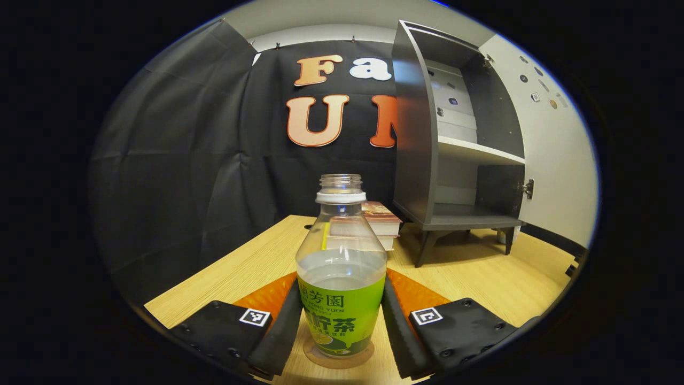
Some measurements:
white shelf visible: YES.
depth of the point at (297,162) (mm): 819
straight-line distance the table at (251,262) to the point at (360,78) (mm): 992
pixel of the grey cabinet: (417,161)
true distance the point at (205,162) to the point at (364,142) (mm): 729
